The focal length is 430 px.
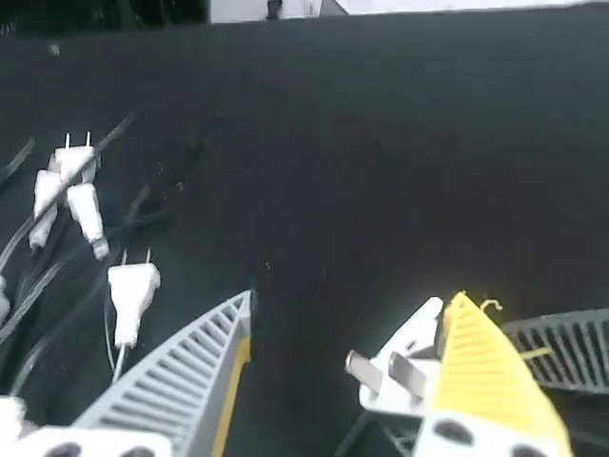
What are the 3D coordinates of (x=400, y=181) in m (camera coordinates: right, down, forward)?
(0.076, -0.030, 0.311)

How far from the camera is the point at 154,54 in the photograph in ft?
1.278

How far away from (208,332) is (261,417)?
113 mm

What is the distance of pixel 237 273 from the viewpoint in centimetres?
24.7

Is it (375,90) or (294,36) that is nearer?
(375,90)

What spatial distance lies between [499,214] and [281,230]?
15.2 centimetres

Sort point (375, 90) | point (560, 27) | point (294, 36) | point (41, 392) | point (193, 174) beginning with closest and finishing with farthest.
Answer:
1. point (41, 392)
2. point (193, 174)
3. point (375, 90)
4. point (294, 36)
5. point (560, 27)

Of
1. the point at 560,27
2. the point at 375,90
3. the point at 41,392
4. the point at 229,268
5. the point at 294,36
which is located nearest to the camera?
the point at 41,392

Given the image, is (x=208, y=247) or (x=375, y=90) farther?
(x=375, y=90)

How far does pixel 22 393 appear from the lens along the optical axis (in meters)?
0.194

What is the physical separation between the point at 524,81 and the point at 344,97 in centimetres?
18.6

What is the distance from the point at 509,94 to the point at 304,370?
330 millimetres

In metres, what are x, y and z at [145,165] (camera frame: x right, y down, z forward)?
(-0.101, -0.040, 0.296)

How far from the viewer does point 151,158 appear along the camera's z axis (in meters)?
0.301

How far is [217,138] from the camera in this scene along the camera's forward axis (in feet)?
1.057

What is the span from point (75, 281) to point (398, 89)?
0.998ft

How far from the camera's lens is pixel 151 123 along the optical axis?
12.82 inches

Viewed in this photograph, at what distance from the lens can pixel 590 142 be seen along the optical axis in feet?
1.194

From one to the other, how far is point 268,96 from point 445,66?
0.186 metres

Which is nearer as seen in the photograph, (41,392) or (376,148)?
(41,392)

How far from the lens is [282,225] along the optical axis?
273 mm

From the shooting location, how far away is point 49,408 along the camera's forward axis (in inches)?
7.55

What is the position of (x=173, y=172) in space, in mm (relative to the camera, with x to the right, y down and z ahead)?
(-81, -34, 294)
